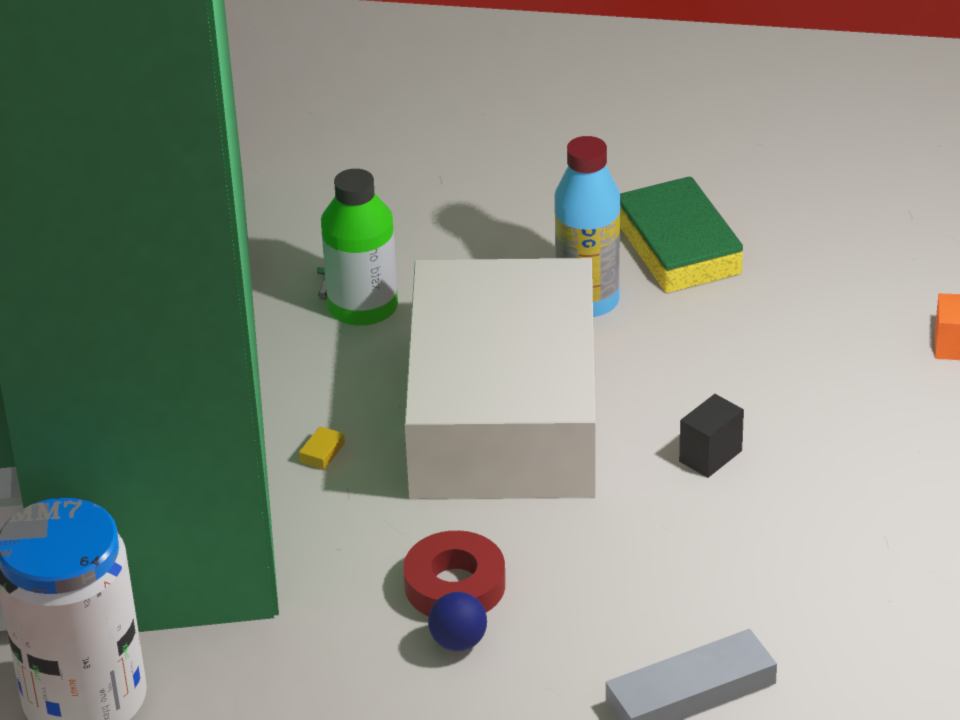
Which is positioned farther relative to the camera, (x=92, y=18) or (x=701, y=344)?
(x=701, y=344)

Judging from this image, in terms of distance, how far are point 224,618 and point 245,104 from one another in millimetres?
626

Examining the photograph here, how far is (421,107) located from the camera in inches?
91.87

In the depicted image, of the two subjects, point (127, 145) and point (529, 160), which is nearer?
point (127, 145)

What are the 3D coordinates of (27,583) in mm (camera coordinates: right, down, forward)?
(-281, 139, 1697)

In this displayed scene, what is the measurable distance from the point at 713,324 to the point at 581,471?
222 mm

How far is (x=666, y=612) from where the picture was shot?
1.860 meters

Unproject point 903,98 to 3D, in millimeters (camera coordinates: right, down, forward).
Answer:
(360, -223, 2322)

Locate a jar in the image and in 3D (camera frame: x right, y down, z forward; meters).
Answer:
(70, 613), at (-0.256, 0.158, 1.706)

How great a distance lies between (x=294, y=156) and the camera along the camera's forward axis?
7.492ft

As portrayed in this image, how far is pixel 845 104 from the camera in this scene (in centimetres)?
231.8

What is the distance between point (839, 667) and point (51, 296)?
57.6cm

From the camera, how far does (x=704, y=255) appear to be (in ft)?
6.943

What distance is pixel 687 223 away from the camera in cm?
214.8

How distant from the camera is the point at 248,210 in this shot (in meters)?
2.227

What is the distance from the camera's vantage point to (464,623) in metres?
1.812

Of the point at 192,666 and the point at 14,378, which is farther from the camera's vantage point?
the point at 192,666

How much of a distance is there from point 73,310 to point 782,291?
0.660m
